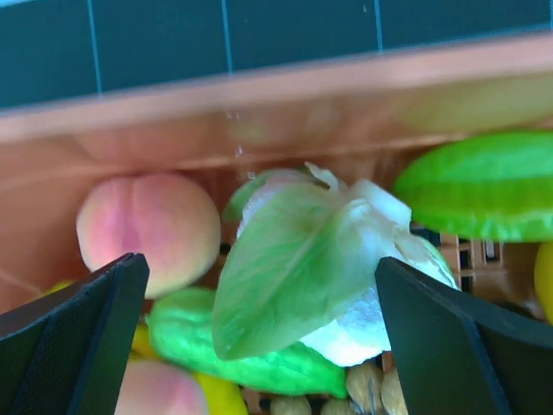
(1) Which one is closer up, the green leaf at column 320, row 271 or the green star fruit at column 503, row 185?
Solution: the green leaf
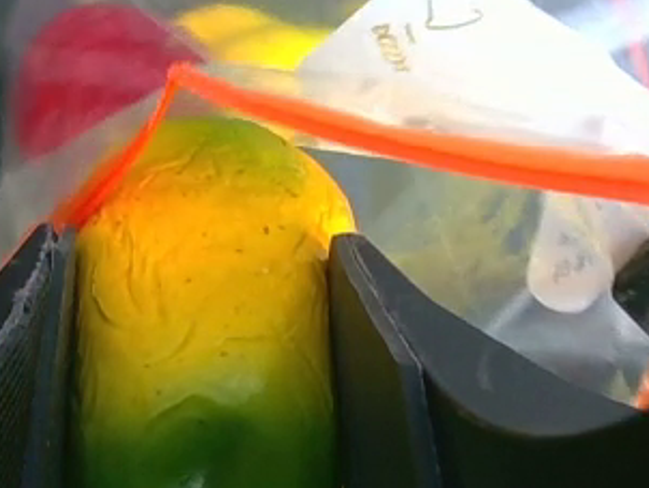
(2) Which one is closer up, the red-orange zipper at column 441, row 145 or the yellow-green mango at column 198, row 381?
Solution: the yellow-green mango
